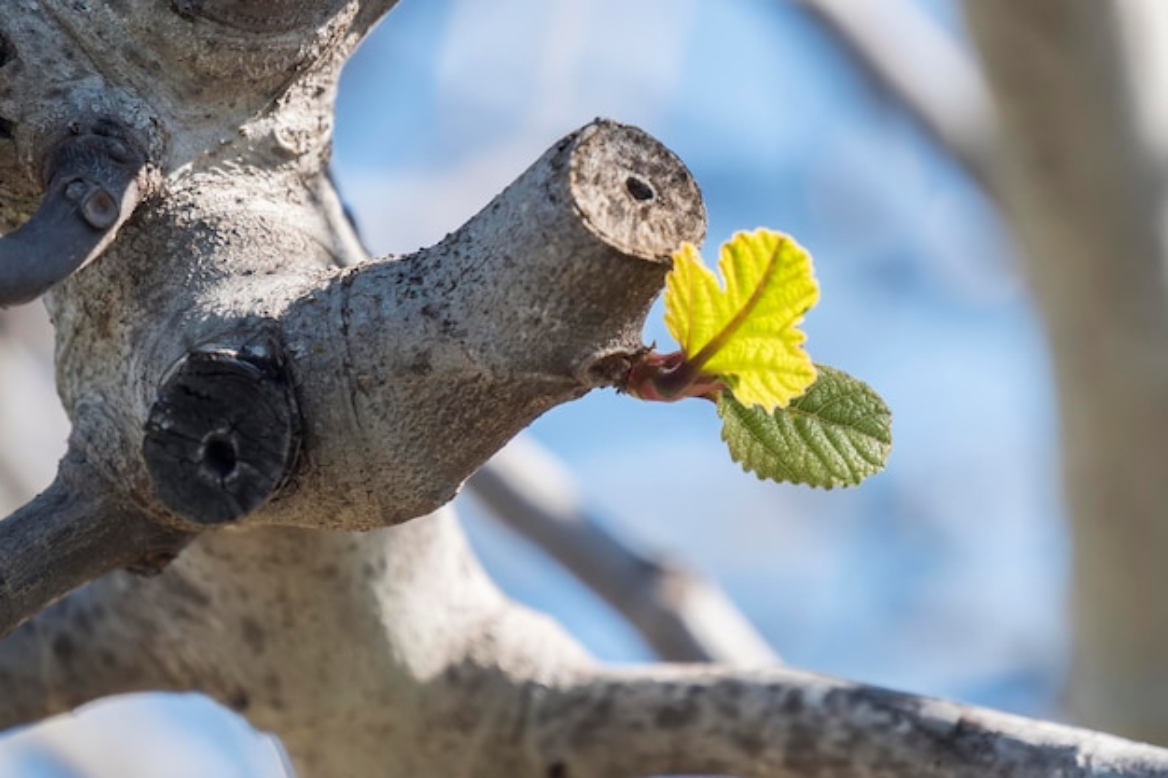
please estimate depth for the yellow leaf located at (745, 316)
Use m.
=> 0.430 m.
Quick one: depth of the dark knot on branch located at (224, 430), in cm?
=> 43.3 cm.
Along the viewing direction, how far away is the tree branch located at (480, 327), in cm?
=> 43.1 cm.
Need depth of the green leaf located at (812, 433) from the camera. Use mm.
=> 452 mm.
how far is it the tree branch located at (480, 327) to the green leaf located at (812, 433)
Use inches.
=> 2.6 in.
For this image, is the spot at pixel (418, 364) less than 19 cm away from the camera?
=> No.
